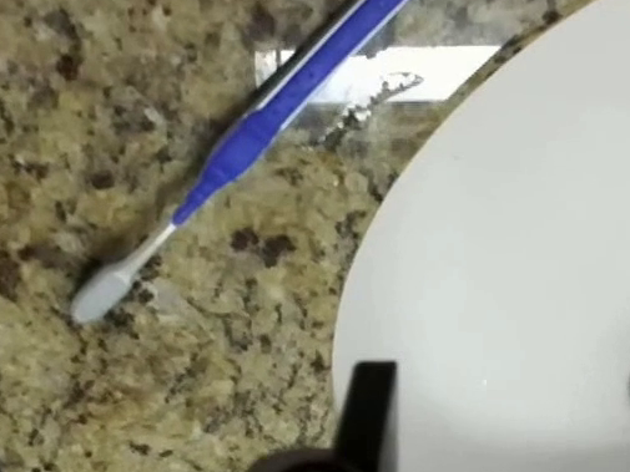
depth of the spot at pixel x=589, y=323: 0.355 meters
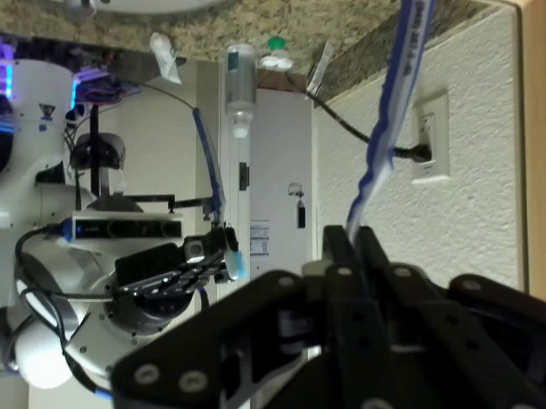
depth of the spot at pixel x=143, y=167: 2.218 meters
